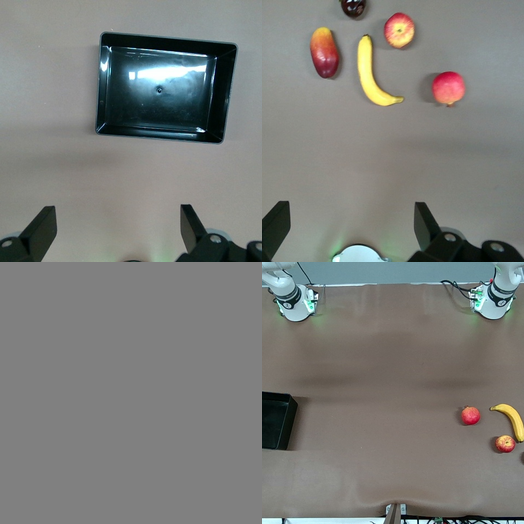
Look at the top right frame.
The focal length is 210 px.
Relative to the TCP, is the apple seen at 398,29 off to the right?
yes

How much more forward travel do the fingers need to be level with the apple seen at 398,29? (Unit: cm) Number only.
33.6

